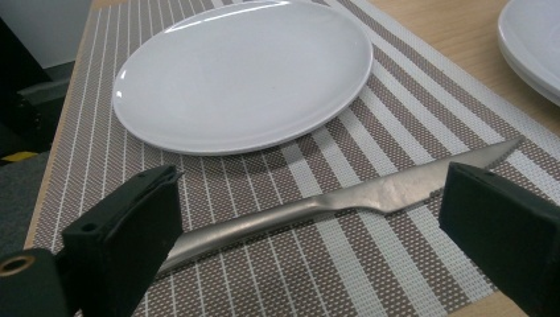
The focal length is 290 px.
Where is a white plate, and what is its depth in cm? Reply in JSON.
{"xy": [243, 73], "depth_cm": 23.3}
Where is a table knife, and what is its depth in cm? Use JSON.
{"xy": [344, 201], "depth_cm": 15.2}
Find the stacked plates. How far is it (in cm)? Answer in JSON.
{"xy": [532, 45], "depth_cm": 19.8}
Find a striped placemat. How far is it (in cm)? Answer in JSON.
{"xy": [411, 111], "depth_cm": 19.0}
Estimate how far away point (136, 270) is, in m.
0.07
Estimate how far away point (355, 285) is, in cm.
12.7
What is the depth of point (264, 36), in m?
0.27
